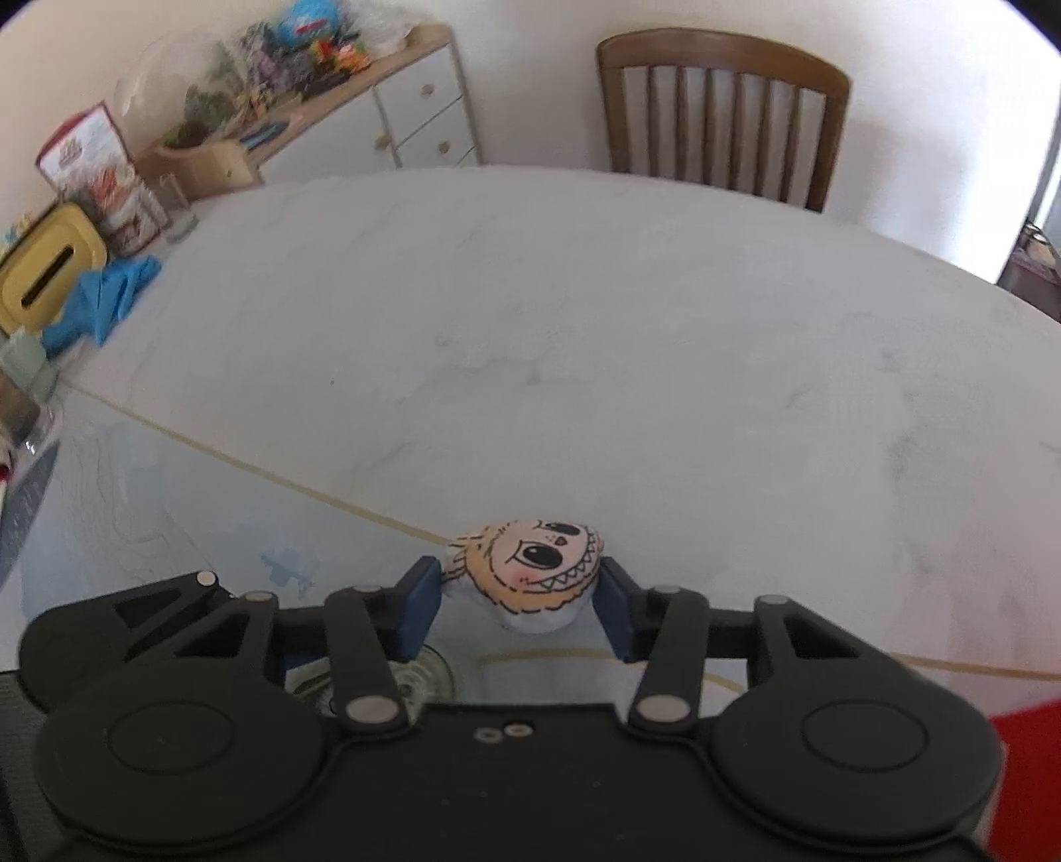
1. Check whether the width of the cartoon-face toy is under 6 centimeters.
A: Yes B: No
A
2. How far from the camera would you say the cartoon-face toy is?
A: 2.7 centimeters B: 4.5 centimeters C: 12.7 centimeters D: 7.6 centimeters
C
